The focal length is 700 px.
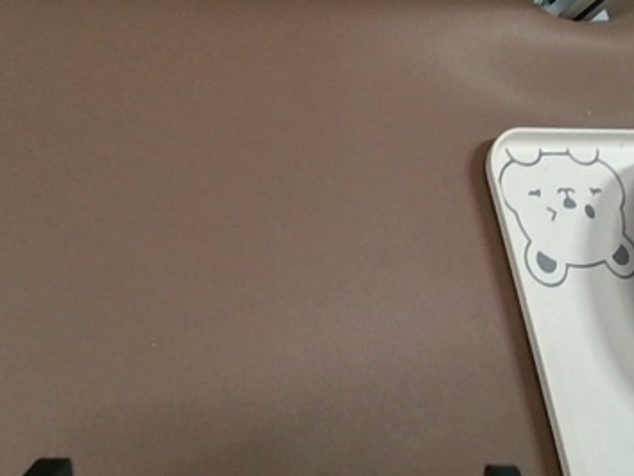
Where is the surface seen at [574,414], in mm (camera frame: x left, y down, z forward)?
(-166, 114, 444)

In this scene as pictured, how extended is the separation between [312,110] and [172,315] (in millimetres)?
169

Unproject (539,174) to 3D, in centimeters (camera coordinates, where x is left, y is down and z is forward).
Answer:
(-16.2, -4.6, 50.1)

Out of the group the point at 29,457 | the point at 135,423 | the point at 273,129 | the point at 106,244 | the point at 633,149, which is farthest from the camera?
the point at 633,149

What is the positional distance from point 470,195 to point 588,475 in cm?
19.6

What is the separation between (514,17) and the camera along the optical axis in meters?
0.533

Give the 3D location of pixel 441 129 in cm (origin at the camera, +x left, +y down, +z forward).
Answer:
(-8.9, -7.7, 49.6)

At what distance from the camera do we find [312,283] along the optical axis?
40.7 centimetres

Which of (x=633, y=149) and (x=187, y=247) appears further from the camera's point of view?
(x=633, y=149)

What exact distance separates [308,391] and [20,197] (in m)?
0.182

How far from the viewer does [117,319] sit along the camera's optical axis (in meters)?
0.353

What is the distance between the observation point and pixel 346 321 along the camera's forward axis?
40.7 cm

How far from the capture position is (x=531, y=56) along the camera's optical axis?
1.744ft

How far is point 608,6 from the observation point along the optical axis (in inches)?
20.75

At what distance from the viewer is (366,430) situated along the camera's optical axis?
0.387 m

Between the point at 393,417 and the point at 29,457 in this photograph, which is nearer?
the point at 29,457

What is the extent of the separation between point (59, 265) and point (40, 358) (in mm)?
48

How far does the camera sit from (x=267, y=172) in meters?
0.421

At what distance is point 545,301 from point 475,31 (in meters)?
0.208

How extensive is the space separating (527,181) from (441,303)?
12.3 cm

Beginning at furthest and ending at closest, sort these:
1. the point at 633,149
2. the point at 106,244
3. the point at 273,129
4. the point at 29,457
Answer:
the point at 633,149, the point at 273,129, the point at 106,244, the point at 29,457

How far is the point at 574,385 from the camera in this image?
17.81 inches

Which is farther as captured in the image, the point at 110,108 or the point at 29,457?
the point at 110,108
